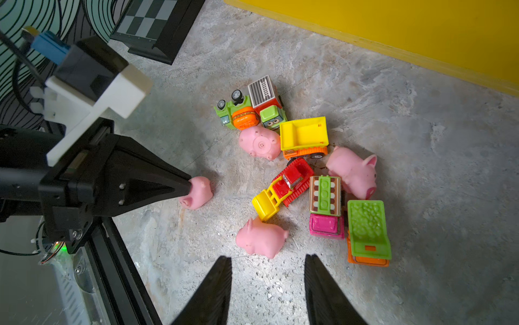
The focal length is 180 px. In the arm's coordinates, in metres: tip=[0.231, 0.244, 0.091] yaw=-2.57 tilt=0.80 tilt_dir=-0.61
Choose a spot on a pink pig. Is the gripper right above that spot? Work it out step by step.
Pink pig: at (260, 237)
Where the gripper would land: (298, 240)
Gap right in the image ≈ -0.029 m
Gap up in the image ≈ 0.005 m
Image right, in the arm's axes = (cos(yaw), sin(yaw)) = (cos(-2.57), sin(-2.57)) = (-0.841, -0.541)
Image up, in the arm's axes = (-sin(yaw), cos(yaw)) = (0.541, -0.841)
Move = gap right × image right + gap up × image up = -0.029 × (-0.841, -0.541) + 0.005 × (0.541, -0.841) = (0.027, 0.011) m
Target = tip + move = (0.231, 0.244) + (0.027, 0.011) = (0.258, 0.255) m
Length of the move = √(0.027² + 0.011²) = 0.029 m
Lined up (within 0.02 m)? 0.029 ≥ 0.02, so no
